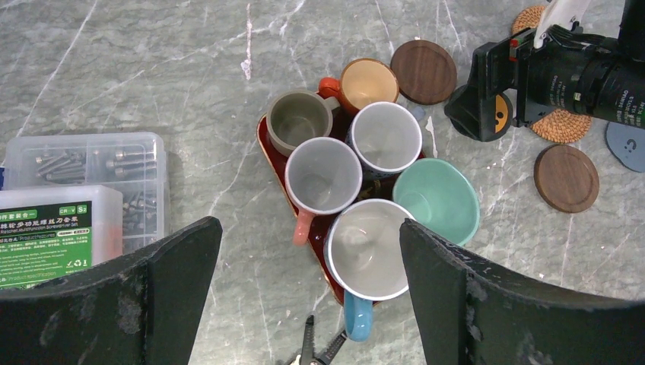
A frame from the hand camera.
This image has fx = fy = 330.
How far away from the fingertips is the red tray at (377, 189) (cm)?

24.8 cm.

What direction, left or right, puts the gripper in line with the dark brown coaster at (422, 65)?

Right.

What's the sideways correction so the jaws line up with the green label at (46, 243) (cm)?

20.8 cm left.

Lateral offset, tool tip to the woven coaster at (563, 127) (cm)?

32.8 cm right.

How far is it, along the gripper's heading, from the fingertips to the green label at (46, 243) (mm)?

41 mm.

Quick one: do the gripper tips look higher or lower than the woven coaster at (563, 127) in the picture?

Lower.

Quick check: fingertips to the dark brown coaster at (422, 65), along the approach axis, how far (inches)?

12.1 in.

